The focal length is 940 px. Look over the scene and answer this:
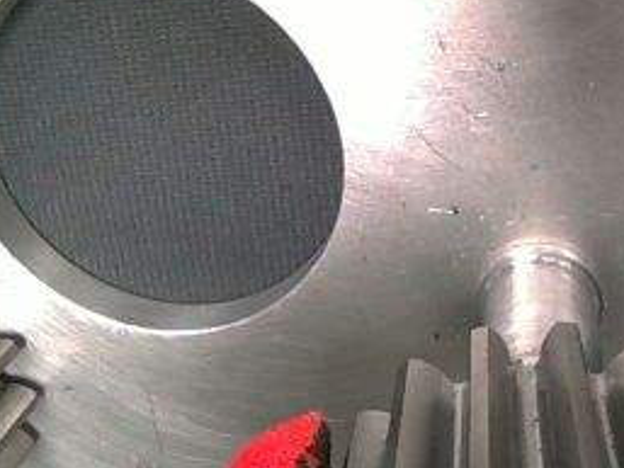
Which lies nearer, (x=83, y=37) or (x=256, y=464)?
(x=256, y=464)

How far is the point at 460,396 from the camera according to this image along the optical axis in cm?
9.0

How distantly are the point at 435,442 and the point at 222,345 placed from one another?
0.174 ft

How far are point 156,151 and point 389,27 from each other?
0.037 metres

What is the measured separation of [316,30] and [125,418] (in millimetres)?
65

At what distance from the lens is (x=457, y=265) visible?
0.120 metres

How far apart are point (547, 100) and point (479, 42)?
0.035 ft

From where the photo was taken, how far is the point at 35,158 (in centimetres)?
13.2

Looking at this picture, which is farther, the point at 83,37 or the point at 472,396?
the point at 83,37

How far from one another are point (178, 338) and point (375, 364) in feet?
0.089

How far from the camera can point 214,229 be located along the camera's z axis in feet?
0.429

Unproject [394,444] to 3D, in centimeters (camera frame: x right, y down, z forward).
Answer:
(0.7, 1.9, 8.4)

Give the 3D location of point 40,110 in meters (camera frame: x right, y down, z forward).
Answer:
(-0.035, -0.016, 0.129)

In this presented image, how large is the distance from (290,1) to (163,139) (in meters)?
0.028

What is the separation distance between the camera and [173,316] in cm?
13.5

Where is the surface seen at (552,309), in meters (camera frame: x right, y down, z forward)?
(0.028, 0.009, 0.108)

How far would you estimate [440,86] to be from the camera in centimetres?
11.0

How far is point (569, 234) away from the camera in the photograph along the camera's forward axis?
0.376ft

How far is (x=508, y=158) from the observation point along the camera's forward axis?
112 mm

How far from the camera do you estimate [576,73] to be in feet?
0.347
